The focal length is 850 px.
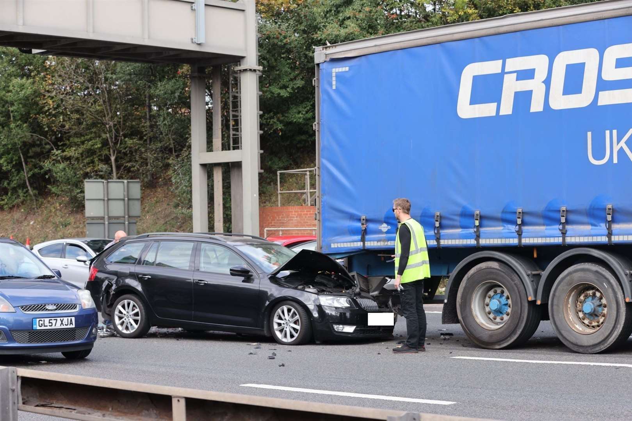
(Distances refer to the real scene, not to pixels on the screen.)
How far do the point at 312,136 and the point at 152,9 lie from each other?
12500 mm

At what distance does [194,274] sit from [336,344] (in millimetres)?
2221

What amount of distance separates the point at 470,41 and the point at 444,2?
60.0ft

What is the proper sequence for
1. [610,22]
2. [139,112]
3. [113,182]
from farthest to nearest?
1. [139,112]
2. [113,182]
3. [610,22]

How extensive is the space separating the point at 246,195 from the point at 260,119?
8400mm

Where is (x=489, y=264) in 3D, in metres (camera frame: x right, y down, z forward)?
(2.11, 0.65, 10.28)

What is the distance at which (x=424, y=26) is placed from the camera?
28.3 m

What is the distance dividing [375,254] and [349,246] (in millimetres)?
406

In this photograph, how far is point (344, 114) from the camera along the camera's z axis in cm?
1147

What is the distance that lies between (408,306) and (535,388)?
2759 millimetres

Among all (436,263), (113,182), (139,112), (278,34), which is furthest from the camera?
(139,112)

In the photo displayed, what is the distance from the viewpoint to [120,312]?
12.5 m

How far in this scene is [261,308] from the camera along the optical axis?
11.2 metres

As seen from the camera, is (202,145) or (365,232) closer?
(365,232)

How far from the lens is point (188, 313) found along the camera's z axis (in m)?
11.8

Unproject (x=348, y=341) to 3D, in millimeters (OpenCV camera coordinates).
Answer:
(447, 1805, 11672)

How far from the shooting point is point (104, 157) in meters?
38.7

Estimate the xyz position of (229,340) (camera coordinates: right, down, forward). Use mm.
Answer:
(-1243, 1871, 12203)

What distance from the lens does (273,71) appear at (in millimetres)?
31609

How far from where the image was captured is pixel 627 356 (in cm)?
939

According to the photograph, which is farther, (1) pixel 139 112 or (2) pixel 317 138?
(1) pixel 139 112

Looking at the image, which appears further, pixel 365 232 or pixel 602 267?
pixel 365 232

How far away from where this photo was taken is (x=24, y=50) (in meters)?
21.7
